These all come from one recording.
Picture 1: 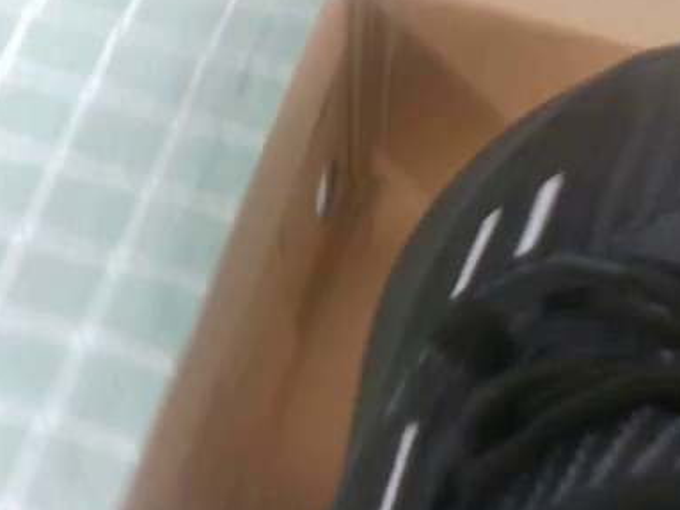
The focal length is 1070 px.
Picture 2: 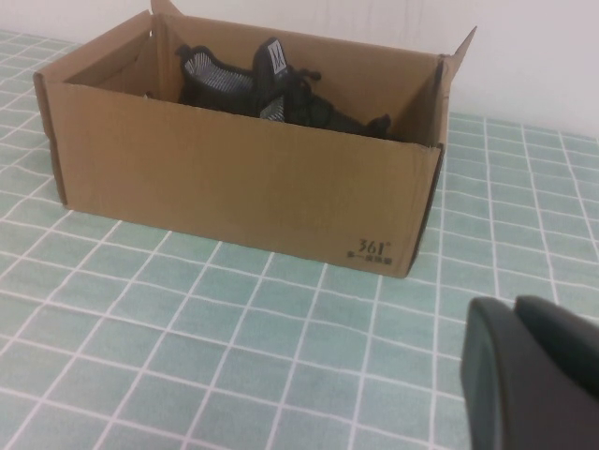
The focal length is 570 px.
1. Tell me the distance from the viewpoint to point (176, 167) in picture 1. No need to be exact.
approximately 22 in
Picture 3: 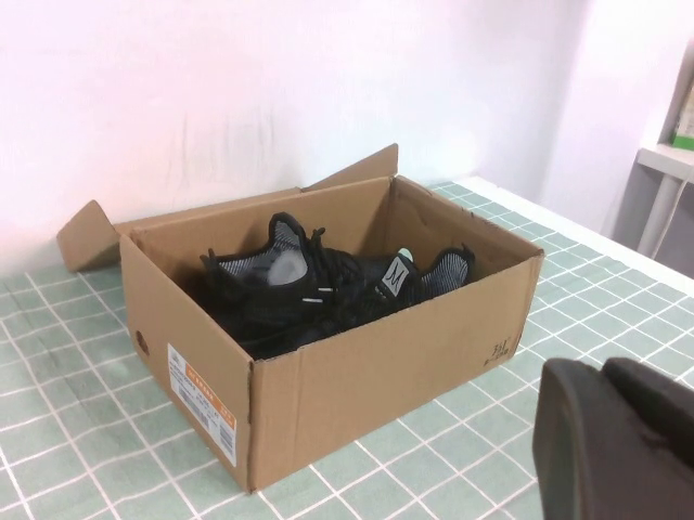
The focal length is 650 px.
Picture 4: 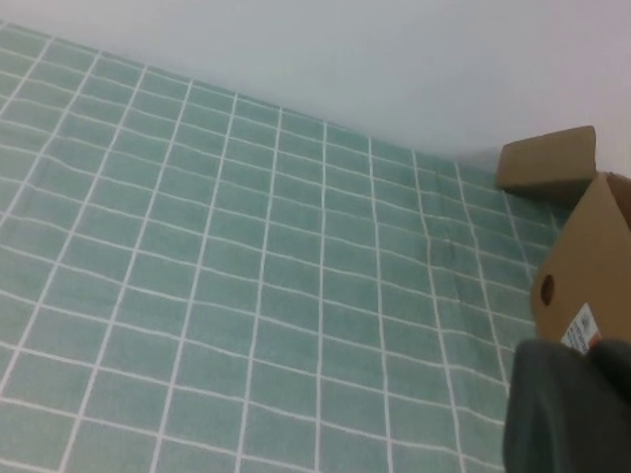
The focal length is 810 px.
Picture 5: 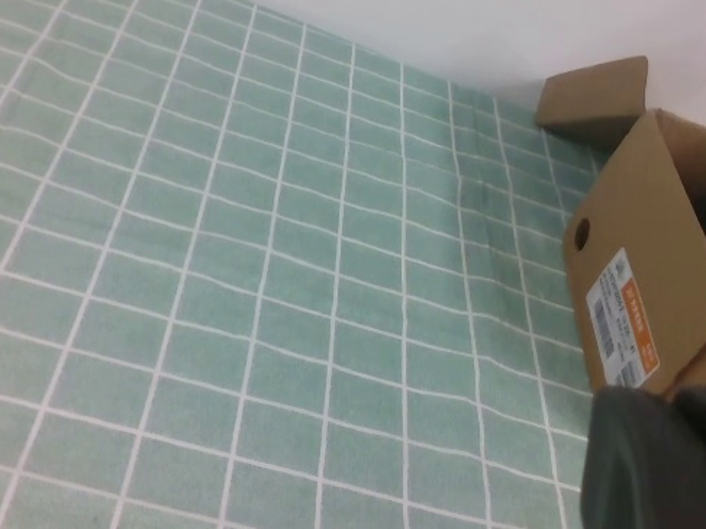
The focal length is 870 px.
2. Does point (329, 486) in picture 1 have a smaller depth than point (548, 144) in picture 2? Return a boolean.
true
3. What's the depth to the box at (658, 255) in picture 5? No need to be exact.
approximately 21 in
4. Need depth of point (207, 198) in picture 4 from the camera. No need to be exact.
approximately 26 in
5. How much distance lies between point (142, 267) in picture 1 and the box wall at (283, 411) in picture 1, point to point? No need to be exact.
approximately 5 in
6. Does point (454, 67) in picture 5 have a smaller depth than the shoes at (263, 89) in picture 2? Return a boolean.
false
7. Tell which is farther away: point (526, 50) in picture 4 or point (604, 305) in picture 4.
point (526, 50) in picture 4
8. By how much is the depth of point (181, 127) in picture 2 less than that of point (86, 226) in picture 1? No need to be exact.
4 in
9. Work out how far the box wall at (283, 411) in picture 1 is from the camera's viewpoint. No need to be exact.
approximately 18 in
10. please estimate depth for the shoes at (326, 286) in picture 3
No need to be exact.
approximately 25 in
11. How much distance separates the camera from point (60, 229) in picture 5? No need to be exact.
approximately 20 in
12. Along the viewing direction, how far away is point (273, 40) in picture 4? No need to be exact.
approximately 31 in
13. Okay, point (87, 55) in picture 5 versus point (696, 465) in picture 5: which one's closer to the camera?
point (696, 465) in picture 5
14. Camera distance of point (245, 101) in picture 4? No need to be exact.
approximately 32 in
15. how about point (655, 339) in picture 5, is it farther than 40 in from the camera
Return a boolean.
false
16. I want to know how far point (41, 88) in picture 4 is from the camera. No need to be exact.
approximately 29 in
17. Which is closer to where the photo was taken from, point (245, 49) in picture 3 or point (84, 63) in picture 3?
point (84, 63) in picture 3
